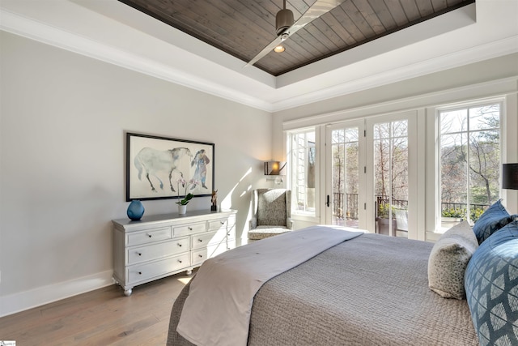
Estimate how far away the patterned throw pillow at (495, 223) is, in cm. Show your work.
Edge pixels: (477, 241), (513, 216)
Physical size: about 27.3 cm
Size in pixels = sqrt((513 - 477)^2 + (241 - 216)^2) = 44 px
Focal length: about 240 px
Distance = focal length * physical size / size in pixels = 240 * 27.3 / 44 = 148.9 cm
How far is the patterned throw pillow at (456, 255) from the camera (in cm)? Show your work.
Edge pixels: (462, 221), (442, 297)
Physical size: about 36.5 cm
Size in pixels = sqrt((462 - 442)^2 + (297 - 221)^2) = 79 px
Distance = focal length * physical size / size in pixels = 240 * 36.5 / 79 = 110.9 cm
